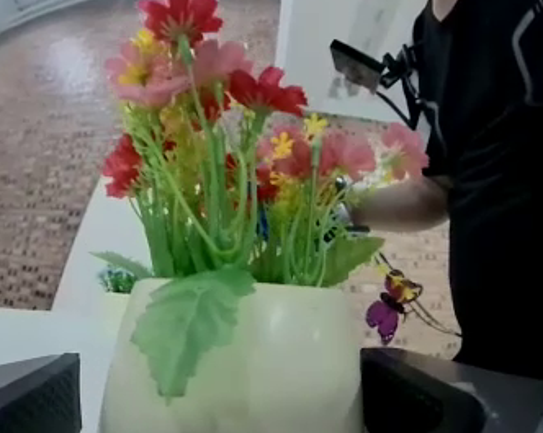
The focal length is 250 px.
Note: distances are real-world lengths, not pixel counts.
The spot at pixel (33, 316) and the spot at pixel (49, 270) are 152.4 centimeters apart.
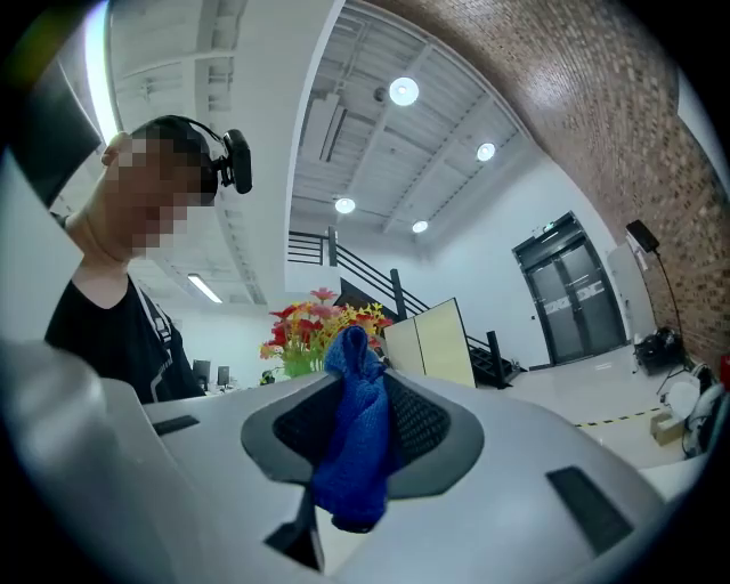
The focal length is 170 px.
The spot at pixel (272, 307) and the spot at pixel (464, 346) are 376.5 centimeters apart.
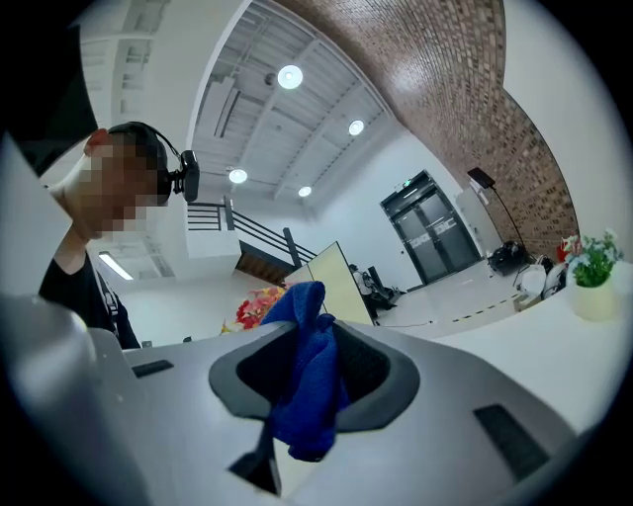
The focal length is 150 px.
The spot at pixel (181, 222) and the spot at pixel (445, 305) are 444.1 centimeters apart.
